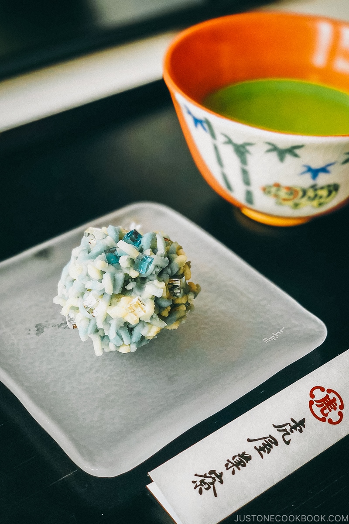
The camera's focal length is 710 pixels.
Q1. How far is the cup foot near (273, 218) from where the picture was taken?
A1. 16.8 in

Q2. How far is it from the spot at (4, 291) over to the cup foot near (273, 218)?
A2. 6.4 in

Q3. how far between the spot at (275, 158) and the spot at (324, 233)
A3. 3.2 in

Q4. What's the z-distance of the spot at (42, 39) from the camera?
A4. 21.3 in

Q5. Now determine: the spot at (324, 233) or the spot at (275, 158), which is farther from the camera?
A5. the spot at (324, 233)

